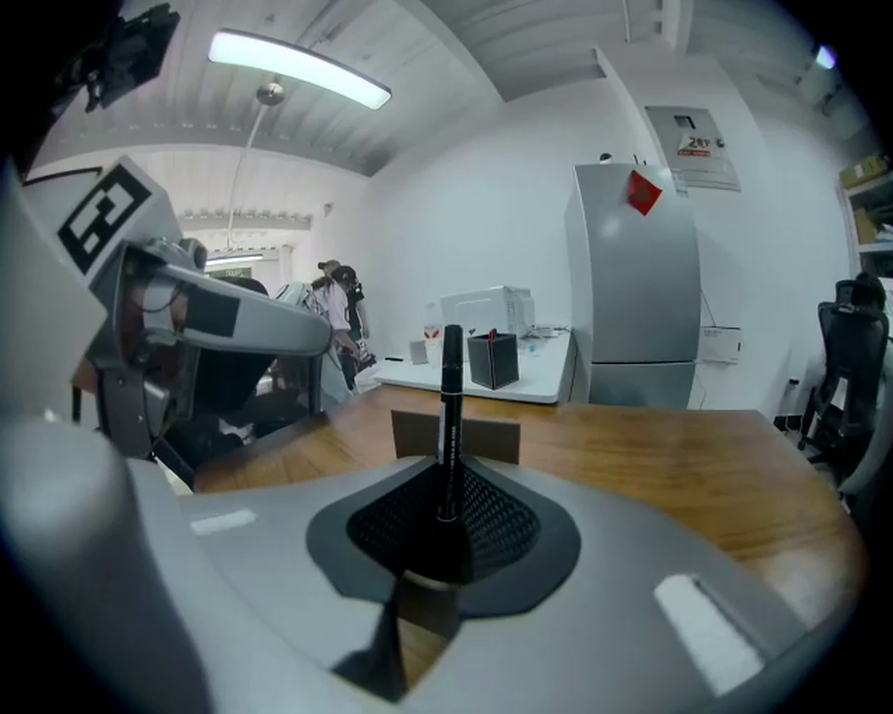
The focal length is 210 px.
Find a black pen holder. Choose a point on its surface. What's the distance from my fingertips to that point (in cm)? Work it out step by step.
Where the fingertips would meet: at (436, 454), depth ≈ 10.7 cm
Black pen holder: at (491, 357), depth ≈ 46.0 cm
Forward = object depth − fingertip depth = 46.0 − 10.7 = 35.3 cm
Right of the fingertips ≈ 10.0 cm
Down from the fingertips ≈ -4.8 cm
Straight-line distance = √(forward² + right² + down²) = √(35.3² + 10.0² + (-4.8)²) = 37.0 cm
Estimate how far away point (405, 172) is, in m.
1.687
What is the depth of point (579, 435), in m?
0.302
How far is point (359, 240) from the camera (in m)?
2.282
